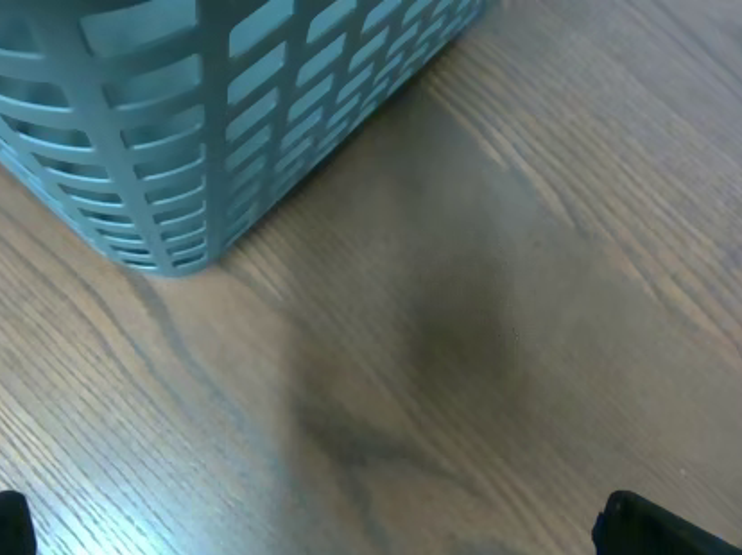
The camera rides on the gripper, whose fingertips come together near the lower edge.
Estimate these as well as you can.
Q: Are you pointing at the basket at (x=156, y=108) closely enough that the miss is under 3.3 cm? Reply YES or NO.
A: NO.
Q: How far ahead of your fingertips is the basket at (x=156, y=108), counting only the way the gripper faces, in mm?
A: 96 mm along the approach axis.
